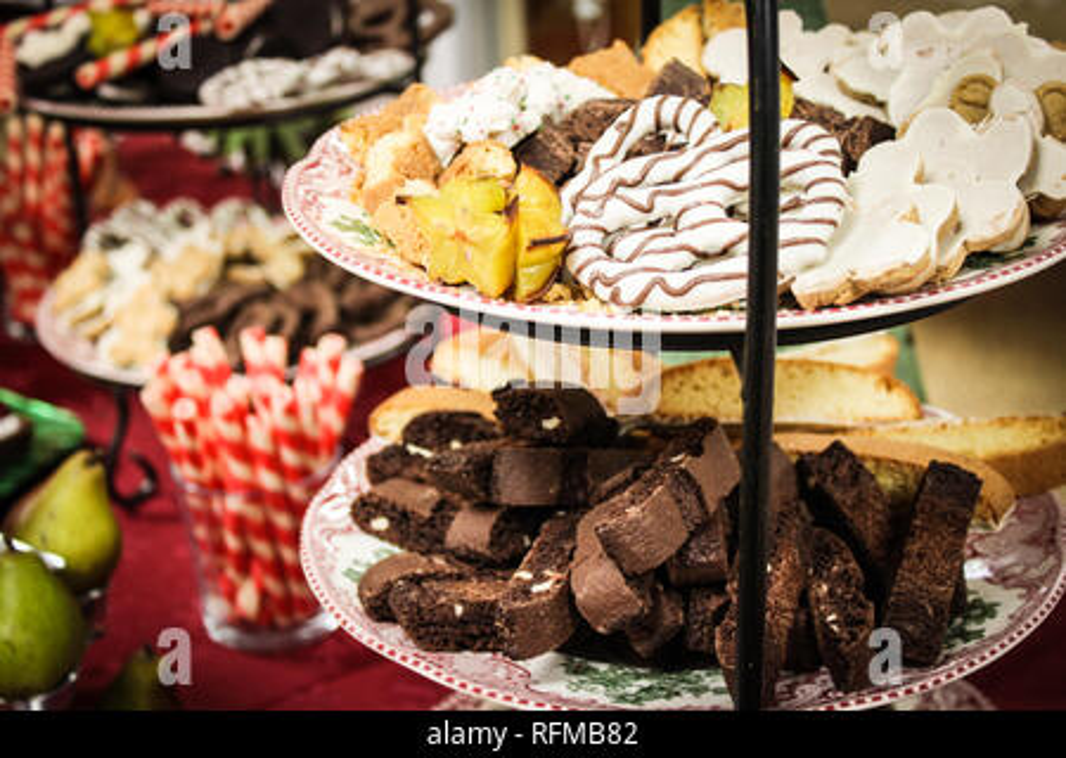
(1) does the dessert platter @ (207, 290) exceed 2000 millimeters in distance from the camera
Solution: No
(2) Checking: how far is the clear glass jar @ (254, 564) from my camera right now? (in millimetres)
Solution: About 936 millimeters
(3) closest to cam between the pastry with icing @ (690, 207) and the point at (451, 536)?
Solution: The pastry with icing @ (690, 207)
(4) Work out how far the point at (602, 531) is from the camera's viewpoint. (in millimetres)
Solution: About 654 millimeters
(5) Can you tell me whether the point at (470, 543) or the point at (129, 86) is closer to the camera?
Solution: The point at (470, 543)
